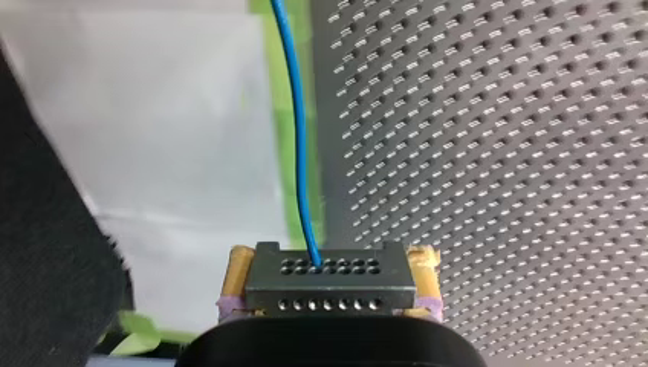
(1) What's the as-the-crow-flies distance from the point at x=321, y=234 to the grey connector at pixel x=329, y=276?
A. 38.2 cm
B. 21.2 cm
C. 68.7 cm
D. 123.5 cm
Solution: A
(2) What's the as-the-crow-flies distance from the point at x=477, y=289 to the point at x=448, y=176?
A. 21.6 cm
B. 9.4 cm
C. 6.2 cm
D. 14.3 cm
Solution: D
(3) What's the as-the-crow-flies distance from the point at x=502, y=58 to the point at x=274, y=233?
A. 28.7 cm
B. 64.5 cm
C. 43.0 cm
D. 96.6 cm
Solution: A
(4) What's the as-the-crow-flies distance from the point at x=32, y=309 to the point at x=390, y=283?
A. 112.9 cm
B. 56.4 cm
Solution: B
